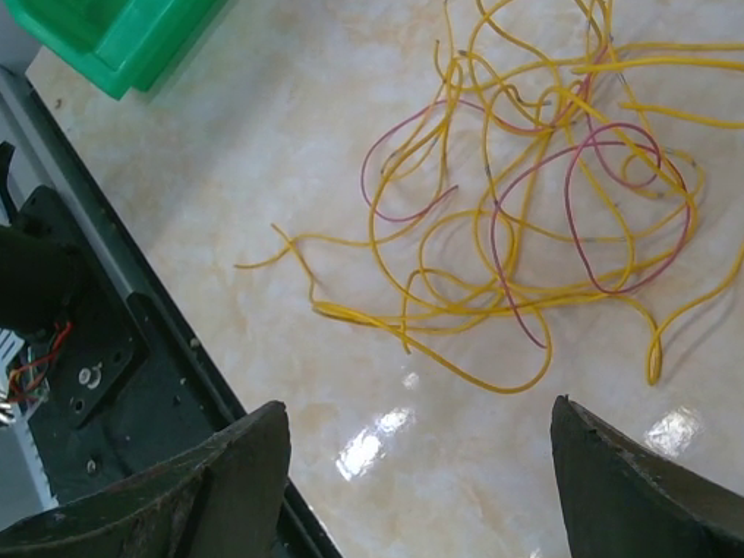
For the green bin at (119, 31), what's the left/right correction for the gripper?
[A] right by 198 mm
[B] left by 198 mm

B

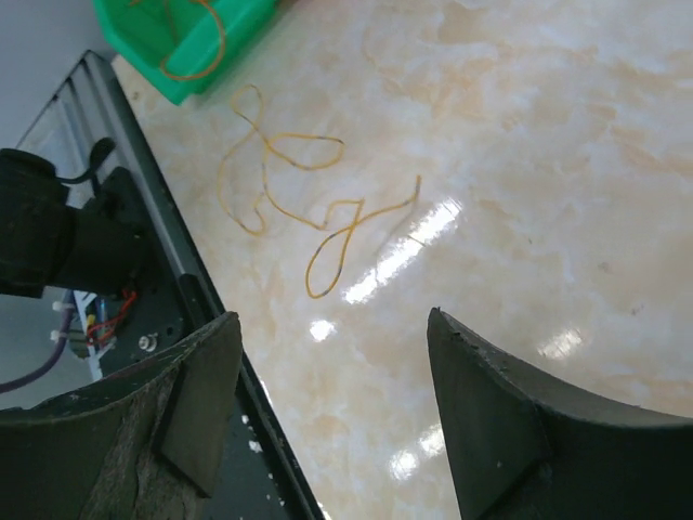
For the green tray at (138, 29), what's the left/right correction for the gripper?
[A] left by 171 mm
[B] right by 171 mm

A

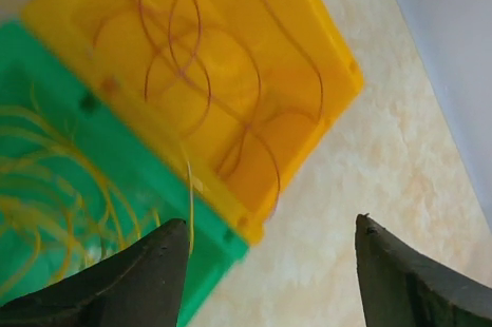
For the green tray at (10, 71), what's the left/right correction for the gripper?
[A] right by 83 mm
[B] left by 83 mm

B

